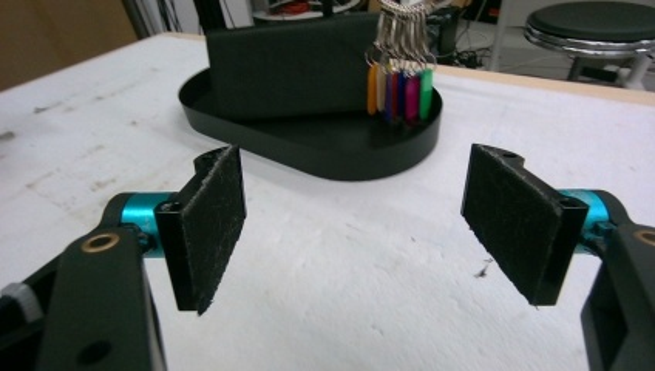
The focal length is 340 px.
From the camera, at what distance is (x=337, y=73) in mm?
335

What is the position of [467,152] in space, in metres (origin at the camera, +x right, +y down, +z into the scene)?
(0.120, -0.028, 0.287)

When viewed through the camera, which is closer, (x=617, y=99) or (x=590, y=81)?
(x=617, y=99)

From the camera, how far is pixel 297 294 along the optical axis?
19.8cm

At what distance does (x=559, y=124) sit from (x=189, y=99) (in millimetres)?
387

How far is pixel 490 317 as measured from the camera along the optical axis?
0.579ft

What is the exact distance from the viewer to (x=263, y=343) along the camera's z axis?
17.8cm

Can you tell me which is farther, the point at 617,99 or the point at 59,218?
the point at 617,99

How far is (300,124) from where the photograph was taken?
349mm

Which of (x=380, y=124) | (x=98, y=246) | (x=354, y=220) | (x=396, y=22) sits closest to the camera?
(x=98, y=246)

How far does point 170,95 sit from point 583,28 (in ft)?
3.092

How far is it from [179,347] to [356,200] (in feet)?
0.483

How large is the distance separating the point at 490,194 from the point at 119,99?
496 millimetres

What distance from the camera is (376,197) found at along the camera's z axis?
25.5cm

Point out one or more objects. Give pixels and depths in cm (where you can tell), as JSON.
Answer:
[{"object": "black oval tray", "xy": [340, 158], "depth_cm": 25.8}, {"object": "wire ring", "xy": [402, 44]}, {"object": "black upright slab", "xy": [289, 65], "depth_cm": 33.8}]

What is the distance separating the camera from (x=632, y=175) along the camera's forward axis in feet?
0.811

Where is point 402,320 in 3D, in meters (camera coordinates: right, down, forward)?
(0.040, 0.073, 0.180)

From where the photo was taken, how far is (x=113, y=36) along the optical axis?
5.564 ft
